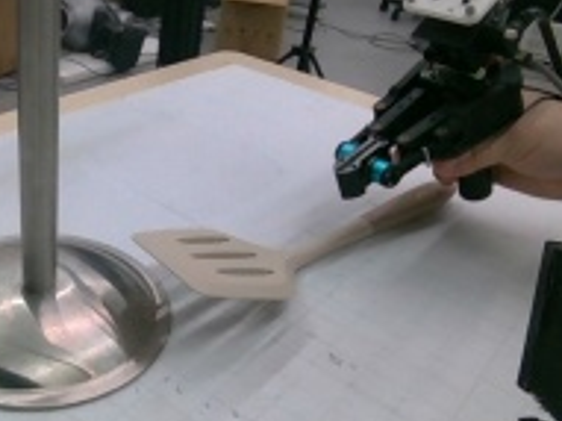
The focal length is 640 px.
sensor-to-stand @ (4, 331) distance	31.1 centimetres
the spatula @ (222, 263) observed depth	35.9 centimetres
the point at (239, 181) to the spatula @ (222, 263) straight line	18.1 centimetres
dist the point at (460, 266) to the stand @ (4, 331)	31.7 centimetres
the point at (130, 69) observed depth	249.6 centimetres
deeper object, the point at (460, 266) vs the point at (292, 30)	The point at (292, 30)
